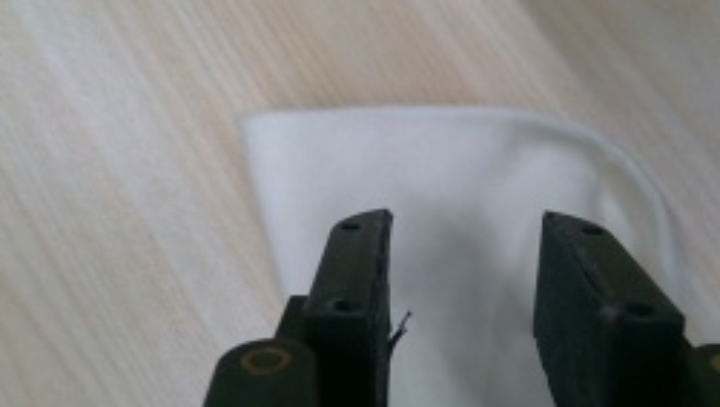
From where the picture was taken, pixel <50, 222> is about 0.15 metres away.
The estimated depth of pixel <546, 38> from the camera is 0.14 metres.
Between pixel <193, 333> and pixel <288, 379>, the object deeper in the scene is pixel <193, 333>.
